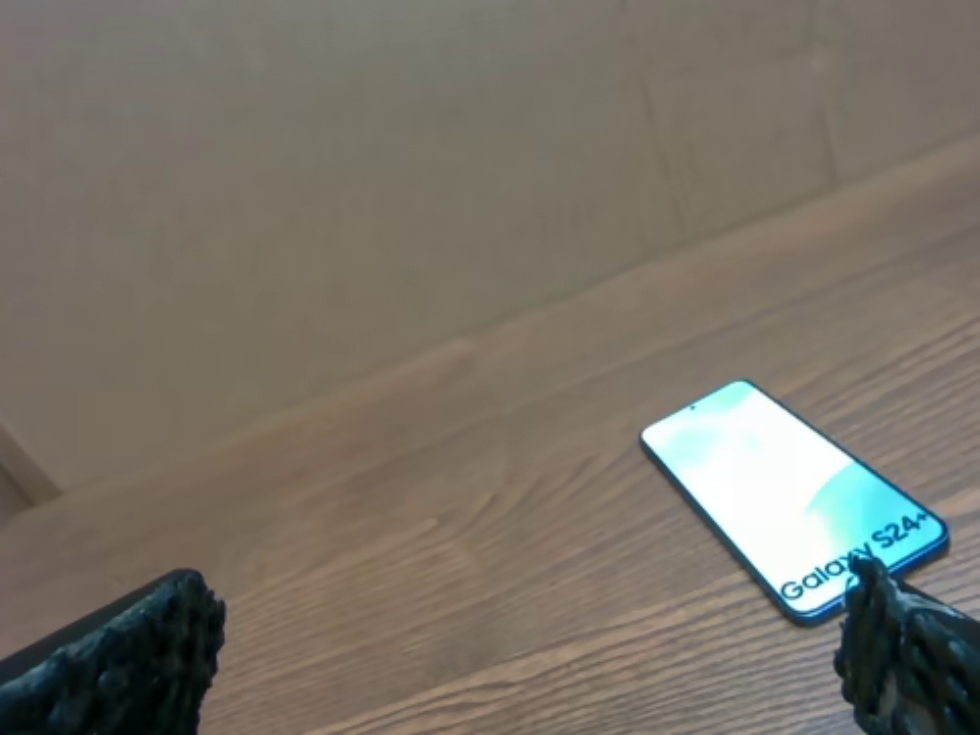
The lateral shift required before the jaws line up with the phone near <801, 507> is 122 millimeters to the right.
Only counting the approach direction, the phone near <801, 507> is forward of the fingertip plane by 175 millimeters.
